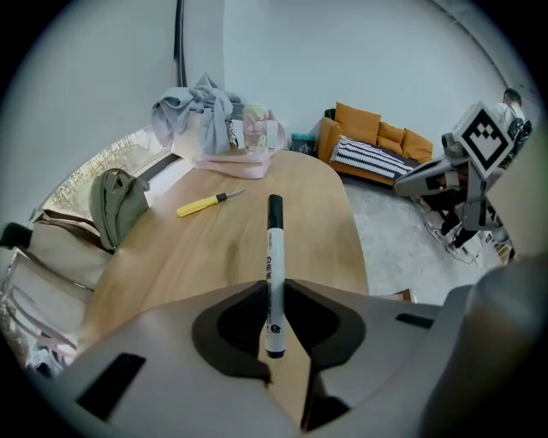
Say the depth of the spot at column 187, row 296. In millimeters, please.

around 149 millimeters

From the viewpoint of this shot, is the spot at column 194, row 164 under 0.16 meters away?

no

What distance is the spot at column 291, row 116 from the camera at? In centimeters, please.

around 124.3 centimeters

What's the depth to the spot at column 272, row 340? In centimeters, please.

around 8.8 centimeters

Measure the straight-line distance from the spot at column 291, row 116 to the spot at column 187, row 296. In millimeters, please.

around 1719 millimeters

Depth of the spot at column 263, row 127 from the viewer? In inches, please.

around 14.7 inches

